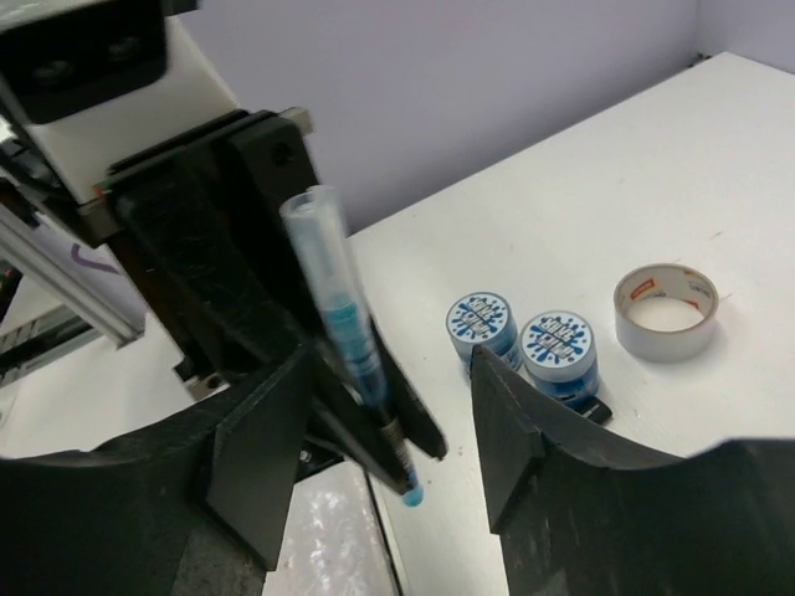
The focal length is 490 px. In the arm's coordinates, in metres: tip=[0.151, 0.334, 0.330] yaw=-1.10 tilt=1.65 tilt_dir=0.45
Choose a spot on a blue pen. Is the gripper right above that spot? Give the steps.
Blue pen: pixel (313, 217)
Where the gripper would land: (389, 356)
Gap right in the picture ≈ 0.003 m
Gap up in the picture ≈ -0.003 m
Picture right, in the arm's axes = (cos(yaw), sin(yaw)) = (cos(-1.10), sin(-1.10)) = (0.454, -0.891)
Picture up, in the arm's axes = (-sin(yaw), cos(yaw)) = (0.891, 0.454)
Move = gap right * picture right + gap up * picture up = 0.003 * (0.454, -0.891) + (-0.003) * (0.891, 0.454) = (-0.001, -0.004) m
Target = tip + move = (0.151, 0.334) + (-0.001, -0.004) = (0.150, 0.330) m
Length of the move = sqrt((-0.001)^2 + (-0.004)^2) = 0.004 m
Lined up (within 0.02 m)? 0.004 < 0.02, so yes
